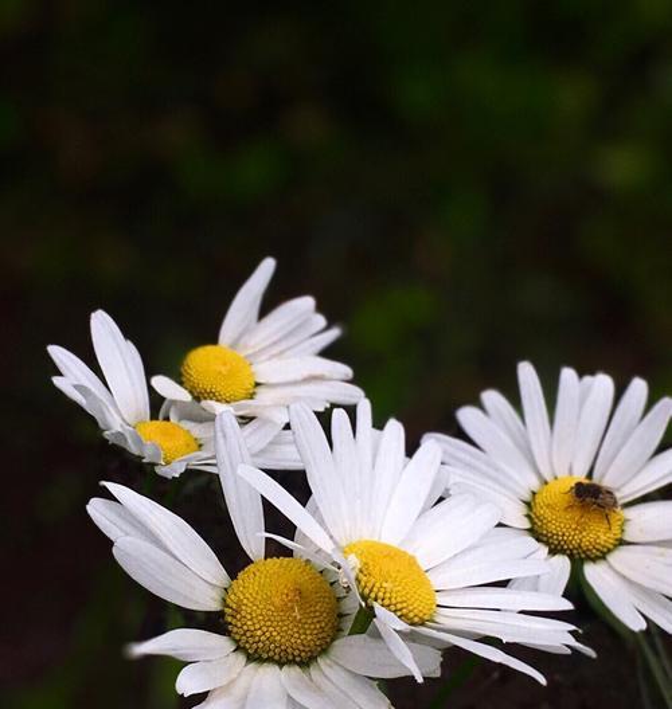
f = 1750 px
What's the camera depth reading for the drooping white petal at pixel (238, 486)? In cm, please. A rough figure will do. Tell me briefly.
The distance between the lens and the drooping white petal at pixel (238, 486) is 23 cm.
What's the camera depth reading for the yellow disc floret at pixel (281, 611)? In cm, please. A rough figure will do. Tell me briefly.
The distance between the lens and the yellow disc floret at pixel (281, 611) is 23 cm.
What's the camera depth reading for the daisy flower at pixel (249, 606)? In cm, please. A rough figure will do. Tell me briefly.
The distance between the lens and the daisy flower at pixel (249, 606) is 23 cm.
